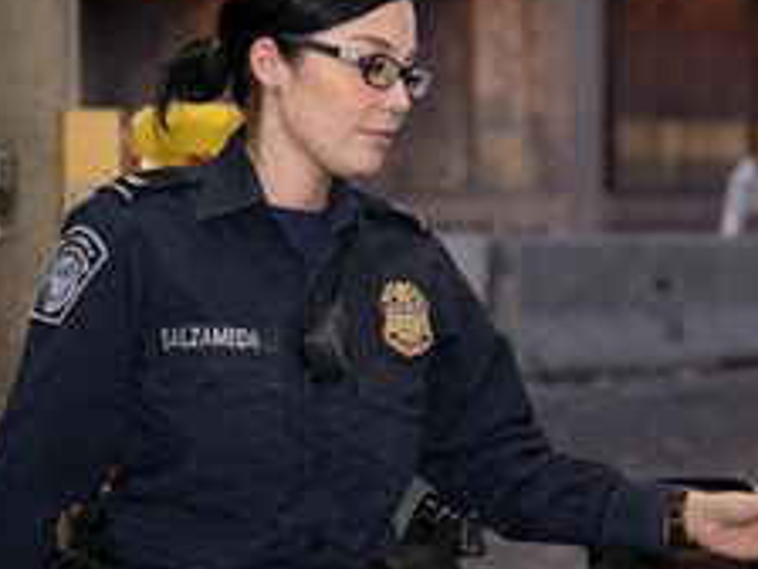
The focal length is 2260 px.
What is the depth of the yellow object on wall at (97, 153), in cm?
573.0
